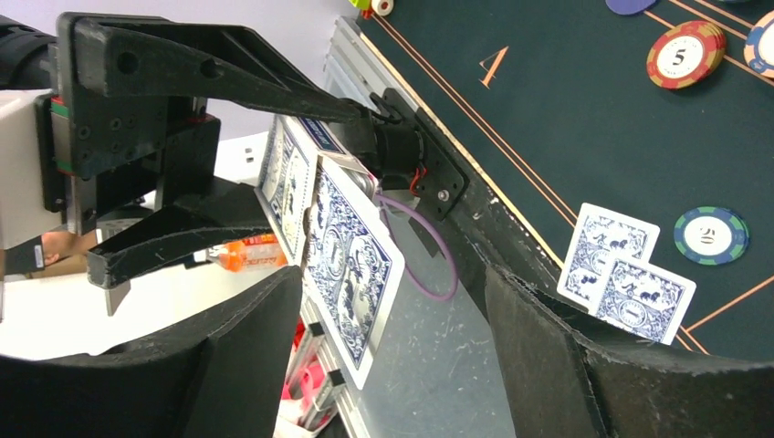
<question>how far left or right do the fingers have to go to be in line with the card at (641, 303)
[A] left: 7.8 inches
[B] right: 7.8 inches</question>
<answer>B</answer>
<question>What is the depth value of the card at (641, 303)?
[A] 5.7 inches
[B] 12.2 inches
[C] 26.3 inches</question>
<answer>B</answer>
